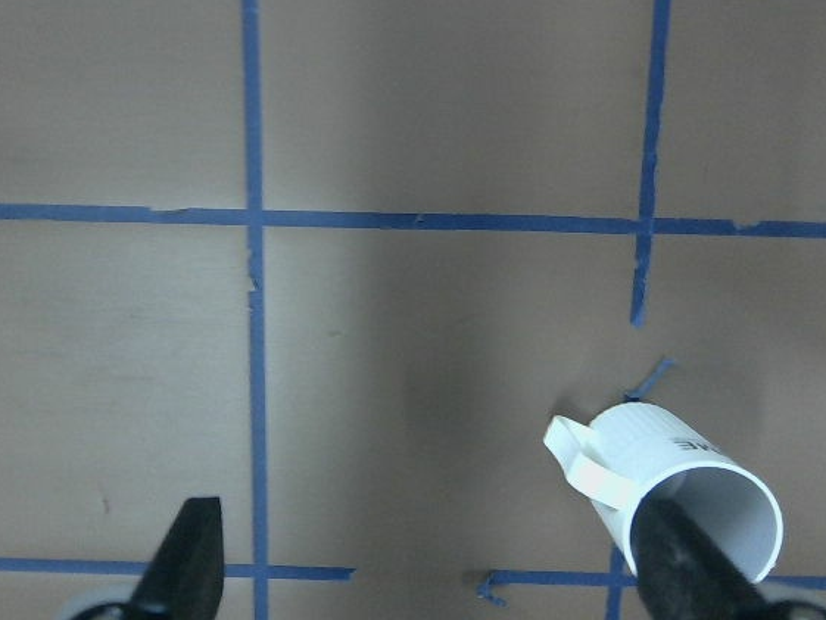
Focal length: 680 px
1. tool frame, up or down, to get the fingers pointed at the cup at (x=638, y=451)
down
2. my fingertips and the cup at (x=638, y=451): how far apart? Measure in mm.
258 millimetres
